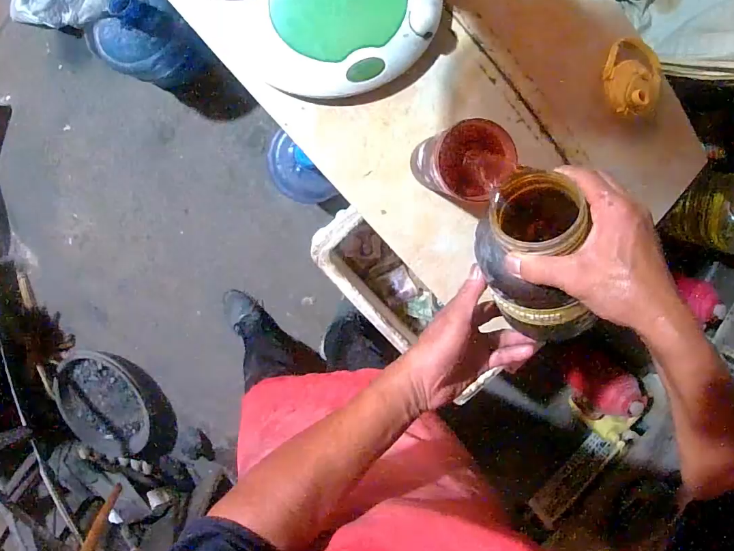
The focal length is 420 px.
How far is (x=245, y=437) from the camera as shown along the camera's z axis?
0.65 m

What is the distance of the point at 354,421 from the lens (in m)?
0.35

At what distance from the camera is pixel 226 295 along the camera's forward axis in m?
1.16

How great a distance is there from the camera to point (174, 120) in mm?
1046

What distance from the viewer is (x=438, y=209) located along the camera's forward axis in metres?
0.53

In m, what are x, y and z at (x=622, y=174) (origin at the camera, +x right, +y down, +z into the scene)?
(0.386, -0.154, 0.539)

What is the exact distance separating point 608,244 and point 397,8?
363 millimetres

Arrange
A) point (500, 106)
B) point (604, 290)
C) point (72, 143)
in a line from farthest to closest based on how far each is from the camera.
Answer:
point (72, 143), point (500, 106), point (604, 290)

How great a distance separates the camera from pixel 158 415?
47.19 inches

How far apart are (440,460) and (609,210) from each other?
40.0 centimetres

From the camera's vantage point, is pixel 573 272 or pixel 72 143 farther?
pixel 72 143

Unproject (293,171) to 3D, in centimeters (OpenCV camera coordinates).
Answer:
(-15.5, -21.0, 83.5)

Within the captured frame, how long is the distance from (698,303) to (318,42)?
123.6cm

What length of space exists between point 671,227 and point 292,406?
48.88 inches

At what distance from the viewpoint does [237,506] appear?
291 mm

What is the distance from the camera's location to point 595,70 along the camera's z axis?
1.608 feet

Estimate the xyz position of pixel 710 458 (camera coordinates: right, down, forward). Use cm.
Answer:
(28.2, 16.3, 24.0)

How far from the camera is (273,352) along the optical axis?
1.10 m

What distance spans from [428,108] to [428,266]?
0.20 meters

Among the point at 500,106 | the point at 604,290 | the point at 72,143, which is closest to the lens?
the point at 604,290

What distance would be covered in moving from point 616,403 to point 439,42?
1024 millimetres

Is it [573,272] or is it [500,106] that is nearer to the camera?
[573,272]
